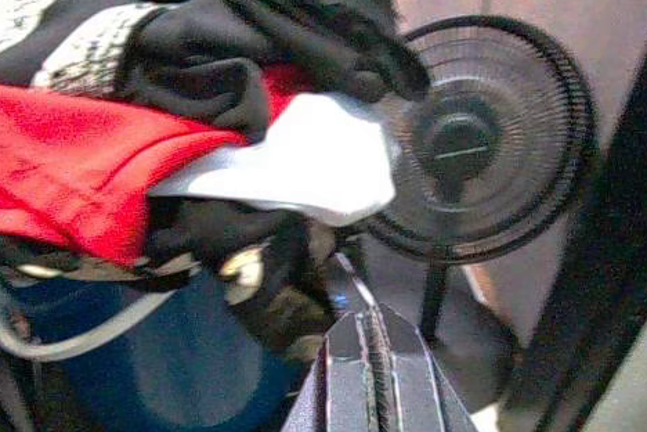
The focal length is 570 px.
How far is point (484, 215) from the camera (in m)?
0.797
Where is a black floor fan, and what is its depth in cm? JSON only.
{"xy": [494, 153], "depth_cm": 75.6}
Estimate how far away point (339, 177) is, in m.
0.313
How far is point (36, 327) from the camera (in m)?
0.442
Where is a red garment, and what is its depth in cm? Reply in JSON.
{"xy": [51, 168], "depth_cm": 26.9}
